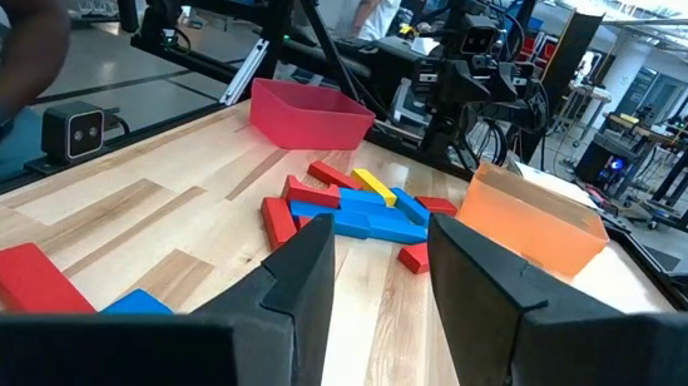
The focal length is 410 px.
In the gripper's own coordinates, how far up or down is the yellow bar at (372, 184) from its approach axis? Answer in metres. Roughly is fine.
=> down by 0.17 metres
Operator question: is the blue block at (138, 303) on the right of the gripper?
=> no
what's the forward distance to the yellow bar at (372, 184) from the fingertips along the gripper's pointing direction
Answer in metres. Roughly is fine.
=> about 0.41 metres
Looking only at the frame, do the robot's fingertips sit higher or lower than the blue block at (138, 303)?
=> higher
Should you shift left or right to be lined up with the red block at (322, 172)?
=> left
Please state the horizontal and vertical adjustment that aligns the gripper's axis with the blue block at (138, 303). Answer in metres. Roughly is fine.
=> left by 0.14 metres, down by 0.11 metres
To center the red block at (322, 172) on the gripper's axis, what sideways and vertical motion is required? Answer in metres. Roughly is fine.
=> left by 0.04 metres, down by 0.15 metres
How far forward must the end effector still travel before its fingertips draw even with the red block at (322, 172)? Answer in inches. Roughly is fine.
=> about 16 inches
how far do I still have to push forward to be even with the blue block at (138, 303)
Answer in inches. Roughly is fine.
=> about 4 inches
